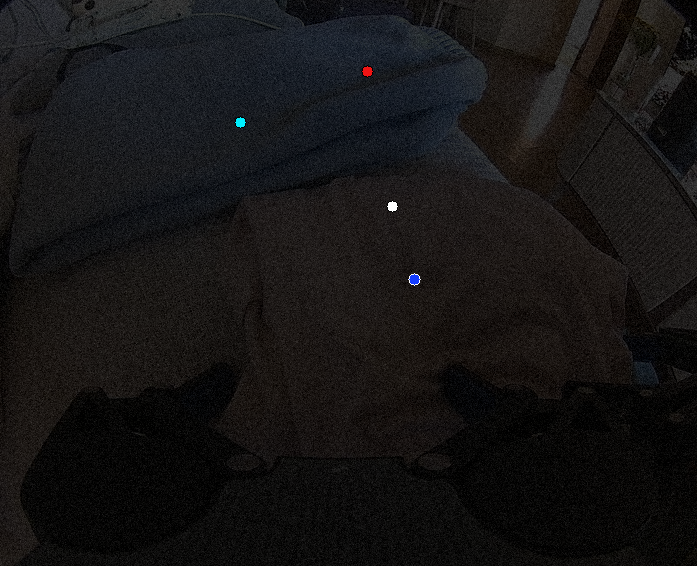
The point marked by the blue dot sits 14.7 cm from the camera.
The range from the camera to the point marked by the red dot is 17.3 cm.
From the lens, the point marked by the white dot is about 15.8 cm away.
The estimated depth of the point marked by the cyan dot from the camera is 15.0 cm.
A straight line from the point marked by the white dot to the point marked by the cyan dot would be 9.2 cm long.
